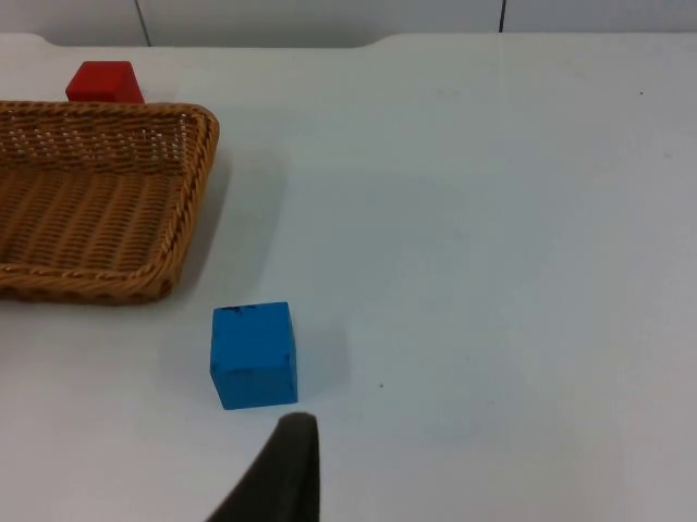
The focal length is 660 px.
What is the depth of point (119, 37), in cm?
77.9
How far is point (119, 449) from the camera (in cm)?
42.2
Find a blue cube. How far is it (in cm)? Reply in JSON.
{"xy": [253, 355], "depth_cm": 40.4}
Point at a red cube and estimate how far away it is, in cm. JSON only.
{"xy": [105, 83], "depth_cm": 61.5}
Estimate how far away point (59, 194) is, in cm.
56.9
